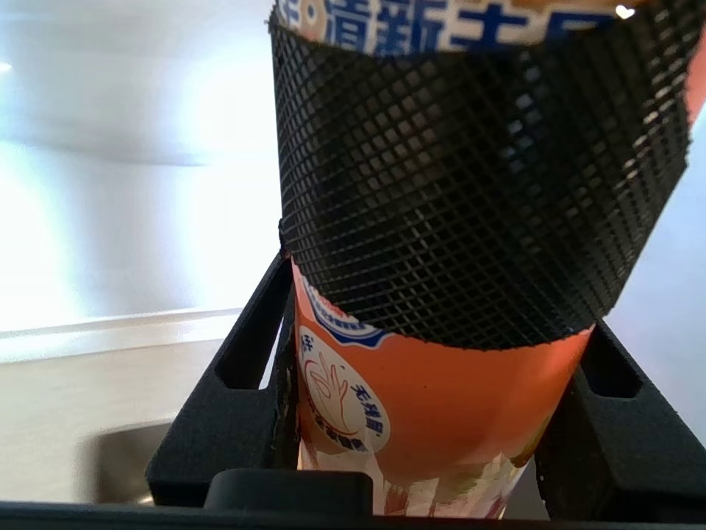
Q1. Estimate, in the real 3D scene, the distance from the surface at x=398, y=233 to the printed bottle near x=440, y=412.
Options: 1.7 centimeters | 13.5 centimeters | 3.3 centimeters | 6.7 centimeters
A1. 3.3 centimeters

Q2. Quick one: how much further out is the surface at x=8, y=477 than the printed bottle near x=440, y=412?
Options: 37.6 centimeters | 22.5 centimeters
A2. 37.6 centimeters

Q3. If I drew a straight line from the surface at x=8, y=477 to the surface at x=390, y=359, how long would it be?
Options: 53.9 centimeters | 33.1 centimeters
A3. 53.9 centimeters

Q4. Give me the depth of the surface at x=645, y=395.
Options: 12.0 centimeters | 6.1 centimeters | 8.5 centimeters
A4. 8.5 centimeters

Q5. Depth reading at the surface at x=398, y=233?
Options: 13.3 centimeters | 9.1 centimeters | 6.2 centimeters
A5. 6.2 centimeters

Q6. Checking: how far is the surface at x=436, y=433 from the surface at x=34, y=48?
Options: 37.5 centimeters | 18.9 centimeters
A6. 37.5 centimeters

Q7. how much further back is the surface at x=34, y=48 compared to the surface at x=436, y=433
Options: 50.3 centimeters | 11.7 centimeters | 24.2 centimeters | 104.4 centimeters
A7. 24.2 centimeters

